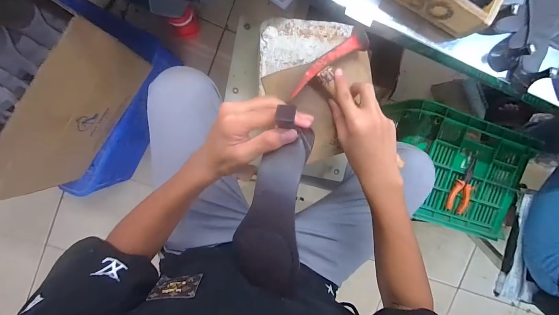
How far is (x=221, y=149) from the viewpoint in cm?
29.1

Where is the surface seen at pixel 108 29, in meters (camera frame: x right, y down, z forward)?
(-0.509, -0.382, 0.789)

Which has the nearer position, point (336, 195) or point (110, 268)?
point (110, 268)

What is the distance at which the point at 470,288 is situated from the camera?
1390 millimetres

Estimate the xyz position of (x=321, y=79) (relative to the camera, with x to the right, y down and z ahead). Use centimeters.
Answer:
(6.1, -11.3, 38.2)

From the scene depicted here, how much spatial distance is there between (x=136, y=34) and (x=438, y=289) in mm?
1835

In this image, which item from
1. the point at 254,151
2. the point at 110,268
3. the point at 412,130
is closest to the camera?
the point at 254,151

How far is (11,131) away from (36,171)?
6.74 inches

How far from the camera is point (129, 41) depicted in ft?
2.75

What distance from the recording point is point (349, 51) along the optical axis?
37.7 cm

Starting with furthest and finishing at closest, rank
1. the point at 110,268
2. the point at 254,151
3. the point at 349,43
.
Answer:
the point at 349,43, the point at 110,268, the point at 254,151

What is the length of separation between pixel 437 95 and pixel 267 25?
1.16m

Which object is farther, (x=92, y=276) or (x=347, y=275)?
(x=347, y=275)

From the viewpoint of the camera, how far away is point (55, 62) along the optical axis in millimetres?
500

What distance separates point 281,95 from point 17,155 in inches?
23.04

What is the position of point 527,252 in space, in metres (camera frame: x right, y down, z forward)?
(0.670, 0.258, 0.717)

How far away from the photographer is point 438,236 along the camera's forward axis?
1.35 m

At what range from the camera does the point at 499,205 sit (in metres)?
0.75

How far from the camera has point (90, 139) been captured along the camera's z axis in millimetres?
783

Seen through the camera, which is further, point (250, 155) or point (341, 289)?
point (341, 289)

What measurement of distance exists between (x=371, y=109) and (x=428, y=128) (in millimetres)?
444

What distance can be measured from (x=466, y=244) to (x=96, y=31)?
70.79 inches

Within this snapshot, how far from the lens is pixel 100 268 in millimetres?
315
